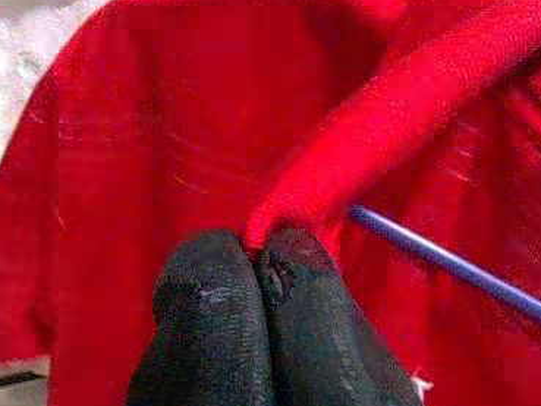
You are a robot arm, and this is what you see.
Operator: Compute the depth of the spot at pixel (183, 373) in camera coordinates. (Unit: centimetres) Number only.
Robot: 6.2
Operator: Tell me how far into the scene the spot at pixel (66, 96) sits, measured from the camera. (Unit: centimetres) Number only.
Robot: 22.5
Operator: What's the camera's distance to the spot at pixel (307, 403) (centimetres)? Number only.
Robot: 6.2
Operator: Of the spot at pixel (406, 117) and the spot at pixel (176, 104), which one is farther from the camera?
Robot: spot at pixel (176, 104)
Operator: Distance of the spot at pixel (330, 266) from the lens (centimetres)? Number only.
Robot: 8.1
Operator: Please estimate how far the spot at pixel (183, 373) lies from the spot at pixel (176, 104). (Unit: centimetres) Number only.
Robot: 15.5
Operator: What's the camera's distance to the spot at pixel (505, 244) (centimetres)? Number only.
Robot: 16.8
